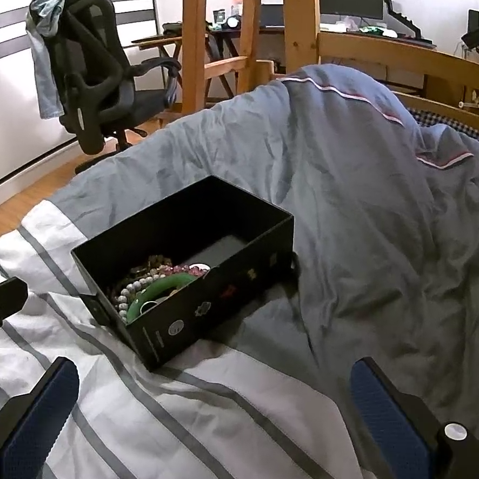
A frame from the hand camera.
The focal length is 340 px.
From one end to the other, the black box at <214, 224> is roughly 7.6 in.
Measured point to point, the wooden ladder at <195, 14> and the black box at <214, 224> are 21.1 in apart.
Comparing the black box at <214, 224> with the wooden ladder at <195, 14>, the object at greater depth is the wooden ladder.
